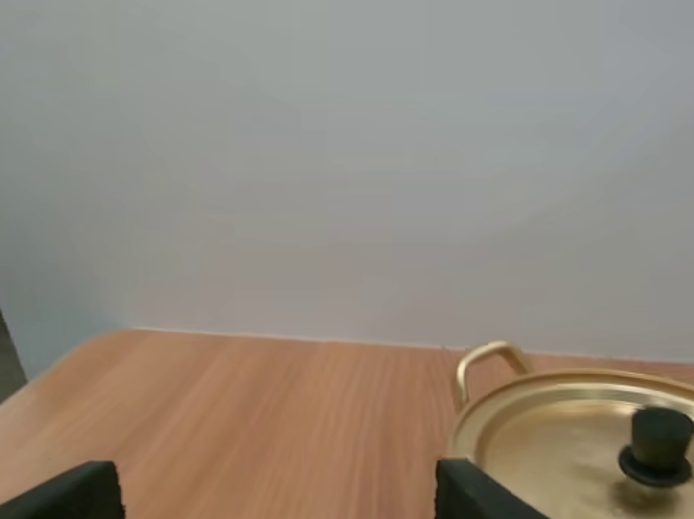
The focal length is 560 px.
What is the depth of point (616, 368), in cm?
45.8
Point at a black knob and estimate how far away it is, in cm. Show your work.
Location: (658, 444)
Edges: (653, 486), (659, 407)
Size in the image = √((659 − 653)² + (486 − 407)²) = 79 px
Actual size ≈ 3.2 cm
Distance from the camera = focal length × actual size / size in the image = 560 × 3.2 / 79 = 22.7 cm
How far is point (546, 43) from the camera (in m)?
0.376
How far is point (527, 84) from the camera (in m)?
0.389
